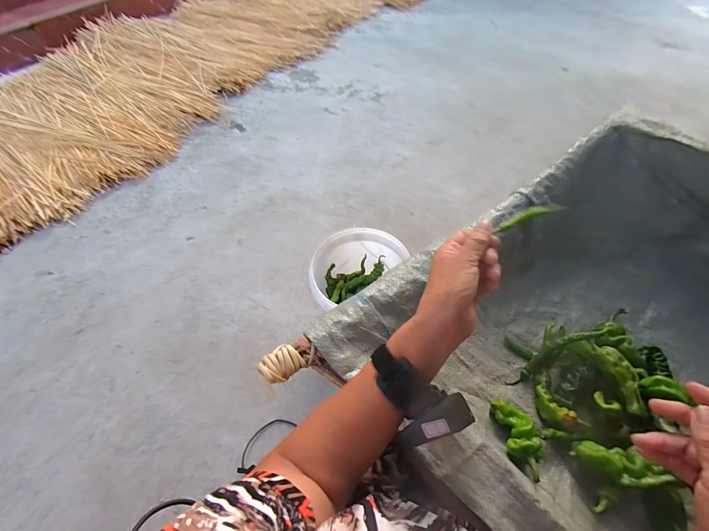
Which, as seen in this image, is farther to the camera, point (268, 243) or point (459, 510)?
point (268, 243)

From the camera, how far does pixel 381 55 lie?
1925 mm

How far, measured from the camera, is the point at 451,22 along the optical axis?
7.184 feet

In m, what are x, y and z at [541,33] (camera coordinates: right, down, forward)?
(1.229, -1.524, 2.062)

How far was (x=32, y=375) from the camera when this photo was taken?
0.827 m

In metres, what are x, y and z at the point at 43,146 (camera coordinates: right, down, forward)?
(-1.307, -0.502, 1.317)

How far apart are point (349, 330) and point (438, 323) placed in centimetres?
13.3

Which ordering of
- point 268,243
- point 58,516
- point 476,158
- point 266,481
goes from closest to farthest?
point 266,481 → point 58,516 → point 268,243 → point 476,158

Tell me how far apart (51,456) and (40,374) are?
0.216 meters

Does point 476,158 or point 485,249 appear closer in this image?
point 485,249

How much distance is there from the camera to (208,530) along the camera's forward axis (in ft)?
0.660

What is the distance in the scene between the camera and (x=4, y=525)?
0.665m

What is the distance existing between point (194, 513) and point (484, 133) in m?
1.645

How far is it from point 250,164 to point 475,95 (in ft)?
4.102

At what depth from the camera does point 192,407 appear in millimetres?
824

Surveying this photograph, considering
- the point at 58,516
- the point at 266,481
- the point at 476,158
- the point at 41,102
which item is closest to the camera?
the point at 266,481

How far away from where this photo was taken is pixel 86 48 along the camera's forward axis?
1.965m

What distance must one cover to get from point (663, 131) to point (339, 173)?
1.024 meters

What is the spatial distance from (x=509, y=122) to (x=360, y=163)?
0.776m

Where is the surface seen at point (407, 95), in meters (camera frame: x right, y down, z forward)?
(0.285, -0.912, 1.682)

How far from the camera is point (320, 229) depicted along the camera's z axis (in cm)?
118.7

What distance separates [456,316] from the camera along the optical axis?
28.8 cm

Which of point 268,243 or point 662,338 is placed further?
point 268,243
